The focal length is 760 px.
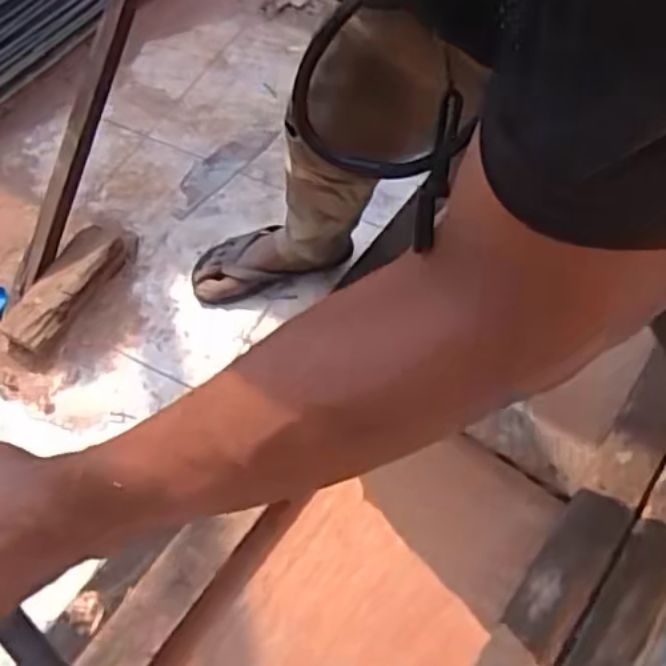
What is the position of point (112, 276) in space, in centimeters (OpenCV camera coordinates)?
(-36.3, -9.6, 122.1)

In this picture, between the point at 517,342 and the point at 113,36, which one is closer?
the point at 517,342

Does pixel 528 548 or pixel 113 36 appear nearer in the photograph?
pixel 528 548

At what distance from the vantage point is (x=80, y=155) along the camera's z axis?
1.14 meters

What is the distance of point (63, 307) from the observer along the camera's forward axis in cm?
116.7

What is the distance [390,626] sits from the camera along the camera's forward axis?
0.93 metres

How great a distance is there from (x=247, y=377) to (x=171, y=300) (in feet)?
3.08

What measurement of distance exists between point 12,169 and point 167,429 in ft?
4.00

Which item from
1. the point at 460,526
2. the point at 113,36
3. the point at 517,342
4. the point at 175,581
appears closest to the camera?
the point at 517,342

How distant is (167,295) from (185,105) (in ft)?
1.44

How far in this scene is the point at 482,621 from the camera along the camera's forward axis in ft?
3.02

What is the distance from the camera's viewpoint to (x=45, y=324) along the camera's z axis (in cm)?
114.2

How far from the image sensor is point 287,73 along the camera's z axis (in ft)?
4.79

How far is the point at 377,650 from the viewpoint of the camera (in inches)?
36.18

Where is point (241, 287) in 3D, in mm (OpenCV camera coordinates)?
(-145, -75, 1180)

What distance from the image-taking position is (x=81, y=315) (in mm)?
1192

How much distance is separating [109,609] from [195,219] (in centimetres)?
65.7

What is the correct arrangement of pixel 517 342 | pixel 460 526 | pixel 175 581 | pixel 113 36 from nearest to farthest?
pixel 517 342 < pixel 175 581 < pixel 460 526 < pixel 113 36

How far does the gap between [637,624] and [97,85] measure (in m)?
1.01

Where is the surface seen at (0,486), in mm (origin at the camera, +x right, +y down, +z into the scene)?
(-167, 76, 380)

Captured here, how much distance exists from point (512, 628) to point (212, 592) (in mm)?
349

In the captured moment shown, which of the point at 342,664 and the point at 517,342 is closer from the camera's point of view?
the point at 517,342

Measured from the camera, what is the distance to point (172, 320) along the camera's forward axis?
119.8cm
